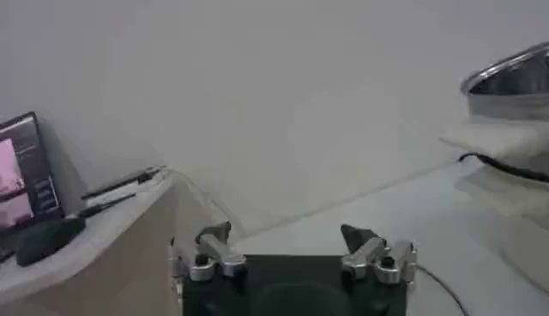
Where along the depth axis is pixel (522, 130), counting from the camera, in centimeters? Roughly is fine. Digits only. 22
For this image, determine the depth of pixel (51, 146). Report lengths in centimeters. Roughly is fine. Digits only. 67
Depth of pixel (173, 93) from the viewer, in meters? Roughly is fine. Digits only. 0.61
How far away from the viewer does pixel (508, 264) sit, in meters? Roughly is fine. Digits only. 0.34
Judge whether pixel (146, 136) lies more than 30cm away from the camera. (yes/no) Yes
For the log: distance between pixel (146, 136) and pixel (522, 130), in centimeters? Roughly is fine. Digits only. 65
